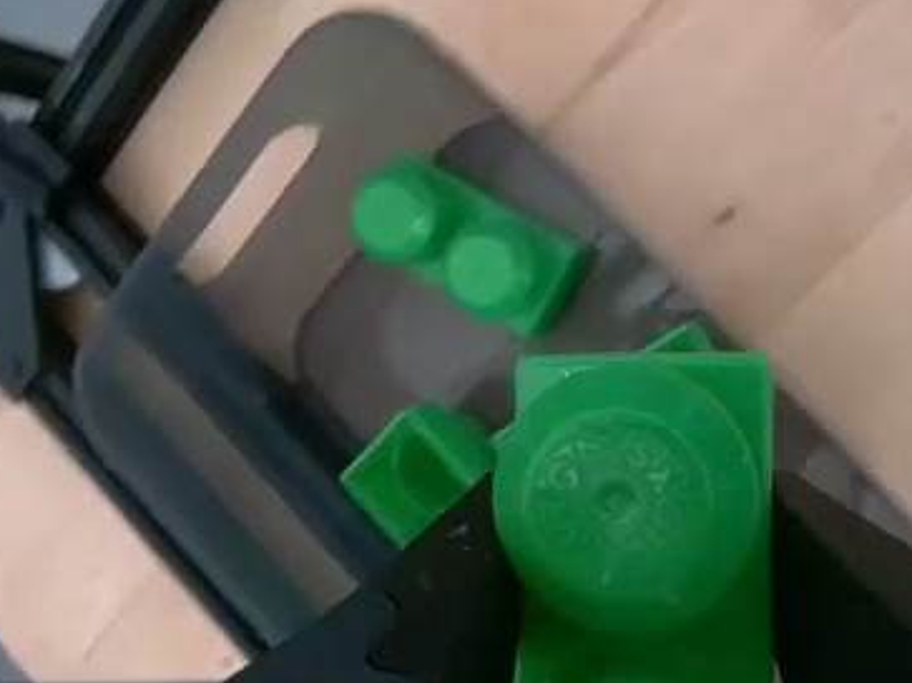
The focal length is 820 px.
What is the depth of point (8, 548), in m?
0.324
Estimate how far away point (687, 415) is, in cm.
7.9
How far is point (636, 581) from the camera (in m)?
0.076
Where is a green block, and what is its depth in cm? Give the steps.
Location: (433, 224)
Edges: (359, 188), (567, 300)
Size in the image = √((567 - 359)² + (300 - 188)²) = 236 px
Physical size ≈ 6.6 cm
Distance = focal length × physical size / size in the image = 820 × 6.6 / 236 = 22.9 cm
